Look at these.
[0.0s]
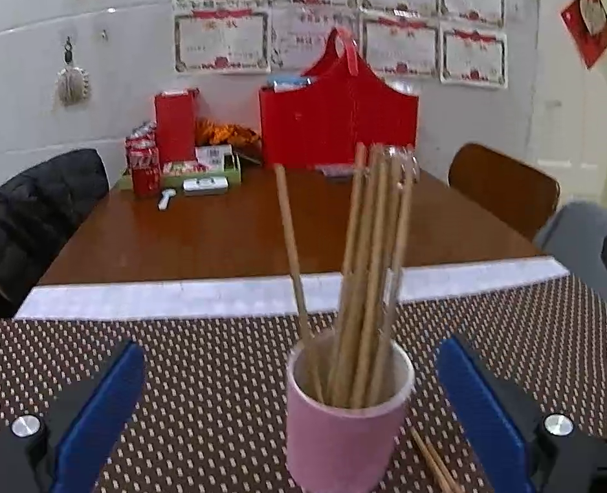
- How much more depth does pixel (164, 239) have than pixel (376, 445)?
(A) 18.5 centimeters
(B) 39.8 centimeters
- B
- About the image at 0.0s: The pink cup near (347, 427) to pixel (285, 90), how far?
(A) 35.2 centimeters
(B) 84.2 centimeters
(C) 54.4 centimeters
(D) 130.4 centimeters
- B
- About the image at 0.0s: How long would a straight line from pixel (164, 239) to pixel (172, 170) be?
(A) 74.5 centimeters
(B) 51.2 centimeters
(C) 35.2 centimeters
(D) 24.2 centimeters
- C
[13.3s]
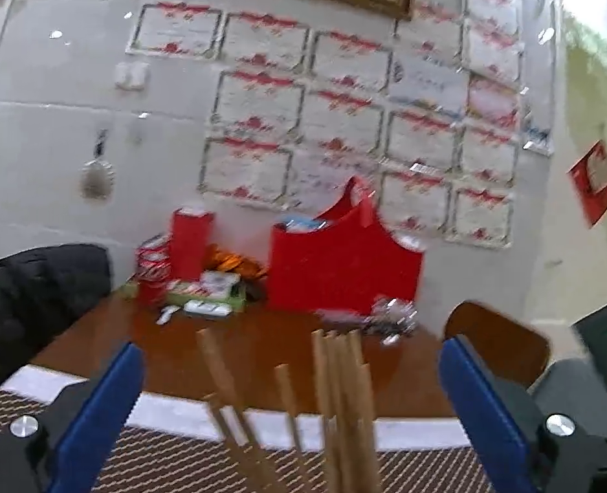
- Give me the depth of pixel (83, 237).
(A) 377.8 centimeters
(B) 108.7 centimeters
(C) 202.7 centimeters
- B
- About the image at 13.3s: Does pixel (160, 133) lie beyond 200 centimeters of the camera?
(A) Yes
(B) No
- B
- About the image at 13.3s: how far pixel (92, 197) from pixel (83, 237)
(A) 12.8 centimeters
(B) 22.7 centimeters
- A
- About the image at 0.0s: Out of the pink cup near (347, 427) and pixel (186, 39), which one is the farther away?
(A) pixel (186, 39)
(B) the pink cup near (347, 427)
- A
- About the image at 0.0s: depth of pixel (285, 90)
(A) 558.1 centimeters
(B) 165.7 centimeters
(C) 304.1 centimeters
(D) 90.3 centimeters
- D
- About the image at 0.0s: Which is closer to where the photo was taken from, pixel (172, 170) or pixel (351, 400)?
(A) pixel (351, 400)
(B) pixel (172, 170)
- A
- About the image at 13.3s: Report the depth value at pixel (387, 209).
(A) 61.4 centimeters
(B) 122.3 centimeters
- B
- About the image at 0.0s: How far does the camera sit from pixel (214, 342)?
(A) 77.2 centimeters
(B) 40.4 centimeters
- B
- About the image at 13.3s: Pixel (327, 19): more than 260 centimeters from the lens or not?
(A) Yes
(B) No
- B
